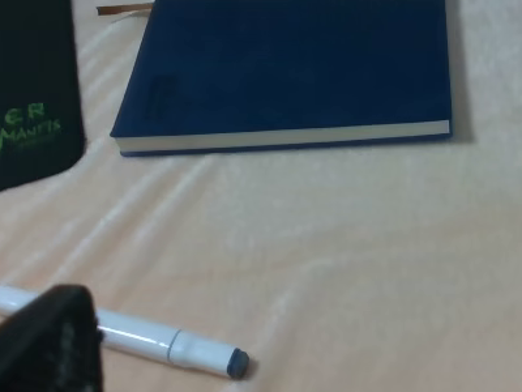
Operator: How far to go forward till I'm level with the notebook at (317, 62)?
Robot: Close to 0.402 m.
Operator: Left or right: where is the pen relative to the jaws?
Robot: Hmm, left.
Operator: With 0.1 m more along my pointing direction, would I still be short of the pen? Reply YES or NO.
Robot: YES
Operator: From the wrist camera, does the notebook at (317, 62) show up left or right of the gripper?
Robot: Confirmed: left.
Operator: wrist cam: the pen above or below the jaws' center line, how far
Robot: A correction of 0.172 m down.
